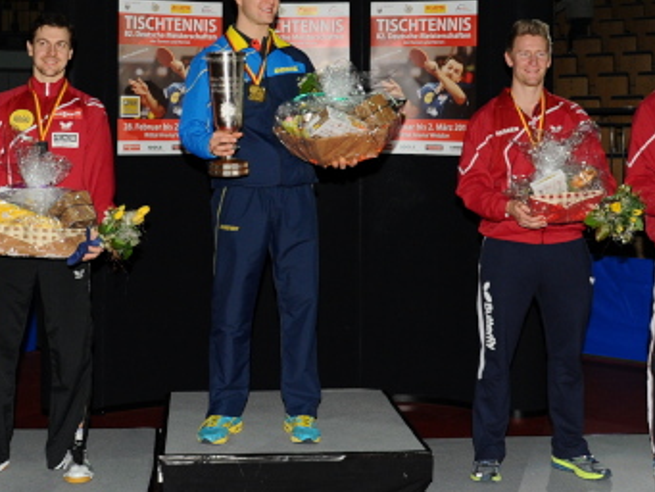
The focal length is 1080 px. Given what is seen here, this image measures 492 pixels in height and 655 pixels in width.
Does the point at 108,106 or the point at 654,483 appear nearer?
the point at 654,483

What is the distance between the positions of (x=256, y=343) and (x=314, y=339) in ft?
5.79

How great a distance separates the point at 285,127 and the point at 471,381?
2640mm

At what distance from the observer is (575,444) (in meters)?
4.27

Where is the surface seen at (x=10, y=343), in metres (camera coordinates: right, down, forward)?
(-1.17, 0.36, 3.97)

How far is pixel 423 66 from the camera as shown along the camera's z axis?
227 inches

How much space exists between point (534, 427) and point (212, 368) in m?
2.19

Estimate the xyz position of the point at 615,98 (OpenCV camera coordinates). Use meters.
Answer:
(3.27, -1.67, 12.25)

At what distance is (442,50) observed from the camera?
18.8 ft

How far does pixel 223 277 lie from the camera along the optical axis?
4.03 meters

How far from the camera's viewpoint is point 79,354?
3.99m

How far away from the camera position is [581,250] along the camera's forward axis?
412 centimetres

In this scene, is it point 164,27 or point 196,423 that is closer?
point 196,423

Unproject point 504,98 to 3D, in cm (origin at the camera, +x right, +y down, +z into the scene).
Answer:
(70, -58, 427)

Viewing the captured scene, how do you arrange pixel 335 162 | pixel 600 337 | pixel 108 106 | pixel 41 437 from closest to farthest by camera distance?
pixel 335 162, pixel 41 437, pixel 108 106, pixel 600 337

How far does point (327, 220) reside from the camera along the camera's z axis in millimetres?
5945

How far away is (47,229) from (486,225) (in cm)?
166

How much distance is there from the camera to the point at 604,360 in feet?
24.3

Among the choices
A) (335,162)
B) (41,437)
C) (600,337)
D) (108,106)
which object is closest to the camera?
(335,162)

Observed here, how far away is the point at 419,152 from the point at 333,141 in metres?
2.18

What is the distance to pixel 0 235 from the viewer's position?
3.65 meters

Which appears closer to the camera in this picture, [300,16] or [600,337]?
[300,16]

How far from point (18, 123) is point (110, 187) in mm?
413
